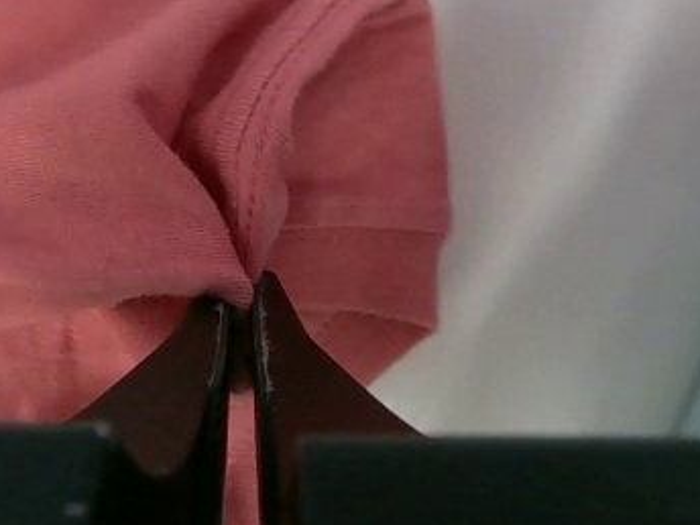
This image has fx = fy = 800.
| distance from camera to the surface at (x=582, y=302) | 7.7 inches |
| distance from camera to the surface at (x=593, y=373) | 8.0 inches |
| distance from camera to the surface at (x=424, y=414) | 7.7 inches |
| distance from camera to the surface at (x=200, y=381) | 3.7 inches |
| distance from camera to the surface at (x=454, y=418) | 7.8 inches |
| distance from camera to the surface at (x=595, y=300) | 7.7 inches |
